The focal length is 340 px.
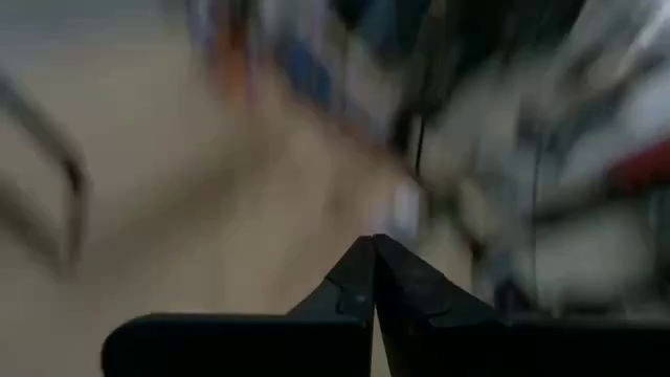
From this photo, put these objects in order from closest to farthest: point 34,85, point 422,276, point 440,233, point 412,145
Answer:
point 422,276, point 34,85, point 440,233, point 412,145

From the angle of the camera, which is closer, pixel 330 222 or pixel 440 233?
pixel 330 222

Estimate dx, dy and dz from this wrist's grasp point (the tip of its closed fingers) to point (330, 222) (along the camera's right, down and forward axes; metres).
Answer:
(-0.022, 0.031, 0.437)

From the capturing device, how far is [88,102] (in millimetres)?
346

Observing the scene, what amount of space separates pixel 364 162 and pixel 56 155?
1.576ft

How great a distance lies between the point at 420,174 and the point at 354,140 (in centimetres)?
19.6

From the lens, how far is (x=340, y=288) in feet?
0.227

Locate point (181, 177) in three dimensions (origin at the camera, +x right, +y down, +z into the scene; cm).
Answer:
(-19.4, -1.7, 42.1)

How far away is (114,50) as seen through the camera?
387mm

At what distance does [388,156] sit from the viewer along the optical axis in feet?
2.414

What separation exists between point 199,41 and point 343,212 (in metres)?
0.337

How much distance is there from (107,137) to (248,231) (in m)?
0.191

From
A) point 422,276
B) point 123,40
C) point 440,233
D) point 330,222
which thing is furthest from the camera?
point 440,233

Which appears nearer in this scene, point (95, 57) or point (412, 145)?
point (95, 57)

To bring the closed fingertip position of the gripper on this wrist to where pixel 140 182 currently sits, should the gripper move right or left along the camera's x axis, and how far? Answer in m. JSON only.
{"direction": "left", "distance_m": 0.212}

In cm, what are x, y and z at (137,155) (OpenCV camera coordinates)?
(-21.0, -3.8, 35.4)

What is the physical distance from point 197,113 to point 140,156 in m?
0.096

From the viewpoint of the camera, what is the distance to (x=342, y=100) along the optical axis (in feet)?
2.335

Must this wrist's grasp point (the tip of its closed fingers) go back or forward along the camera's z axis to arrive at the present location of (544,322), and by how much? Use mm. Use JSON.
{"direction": "back", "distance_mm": 74}

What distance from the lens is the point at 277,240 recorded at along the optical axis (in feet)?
1.543

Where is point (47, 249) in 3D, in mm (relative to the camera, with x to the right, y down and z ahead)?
(-268, 54, 310)

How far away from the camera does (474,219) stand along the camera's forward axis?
84.2cm

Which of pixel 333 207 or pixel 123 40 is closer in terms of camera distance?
pixel 123 40

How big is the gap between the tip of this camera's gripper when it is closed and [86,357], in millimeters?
322

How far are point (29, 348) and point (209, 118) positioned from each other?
28.5 cm

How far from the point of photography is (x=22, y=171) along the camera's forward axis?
28.7 cm

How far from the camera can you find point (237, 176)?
0.473 m
